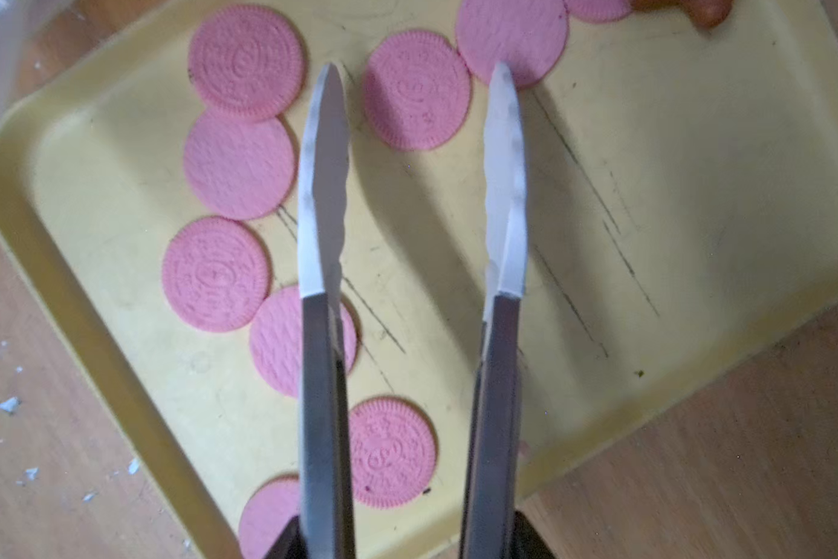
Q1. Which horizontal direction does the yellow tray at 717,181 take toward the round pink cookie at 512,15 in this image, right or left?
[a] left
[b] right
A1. a

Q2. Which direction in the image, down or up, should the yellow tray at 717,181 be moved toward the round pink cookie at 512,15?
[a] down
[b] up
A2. b

